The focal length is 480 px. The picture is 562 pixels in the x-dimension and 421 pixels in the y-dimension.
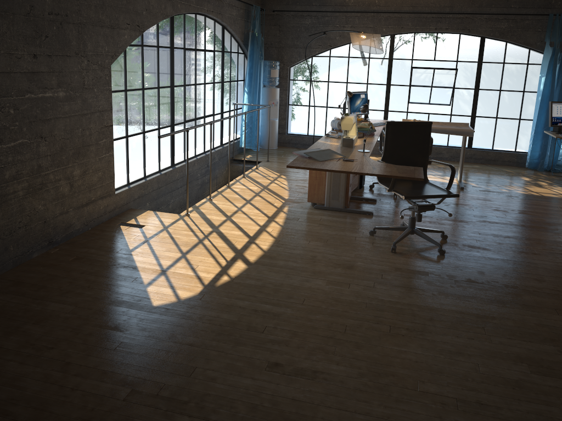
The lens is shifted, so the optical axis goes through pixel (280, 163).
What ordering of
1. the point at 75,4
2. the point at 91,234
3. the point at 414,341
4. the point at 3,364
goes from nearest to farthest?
the point at 3,364 → the point at 414,341 → the point at 75,4 → the point at 91,234

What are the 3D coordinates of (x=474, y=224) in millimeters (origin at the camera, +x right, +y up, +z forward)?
(1875, -592, 4695)

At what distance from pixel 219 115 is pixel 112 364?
68.5ft

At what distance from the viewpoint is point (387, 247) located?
13.2ft

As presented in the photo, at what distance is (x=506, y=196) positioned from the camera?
5777 millimetres

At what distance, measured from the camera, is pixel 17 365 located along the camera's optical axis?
2.32 meters

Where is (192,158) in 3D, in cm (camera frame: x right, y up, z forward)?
(-113, 7, 619)

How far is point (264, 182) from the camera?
5961 mm

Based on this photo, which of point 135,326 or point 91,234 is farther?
point 91,234

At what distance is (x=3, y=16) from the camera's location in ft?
10.1

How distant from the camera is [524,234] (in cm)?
445

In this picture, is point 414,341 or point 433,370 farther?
point 414,341

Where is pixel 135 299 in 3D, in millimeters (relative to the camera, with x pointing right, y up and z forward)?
(-899, -841, 2990)

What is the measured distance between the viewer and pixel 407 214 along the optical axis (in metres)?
4.94

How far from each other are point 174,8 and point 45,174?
2.49 meters

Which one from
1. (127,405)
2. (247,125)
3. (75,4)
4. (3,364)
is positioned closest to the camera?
(127,405)

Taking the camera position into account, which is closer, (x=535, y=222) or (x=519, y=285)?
(x=519, y=285)

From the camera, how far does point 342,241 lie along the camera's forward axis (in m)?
4.11

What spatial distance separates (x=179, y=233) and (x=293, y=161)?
1.24 m

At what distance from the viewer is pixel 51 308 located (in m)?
2.85

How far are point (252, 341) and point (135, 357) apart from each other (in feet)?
1.98

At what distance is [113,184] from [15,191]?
117 centimetres

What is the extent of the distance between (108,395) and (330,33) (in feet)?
22.3
